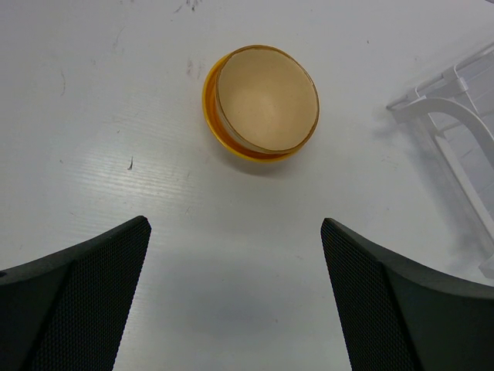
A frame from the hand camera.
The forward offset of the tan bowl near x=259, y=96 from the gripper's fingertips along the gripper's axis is 22.4 cm.
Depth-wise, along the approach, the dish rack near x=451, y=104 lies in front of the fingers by 15.6 cm.
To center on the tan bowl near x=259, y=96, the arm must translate right.
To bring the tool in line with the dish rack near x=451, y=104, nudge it right.
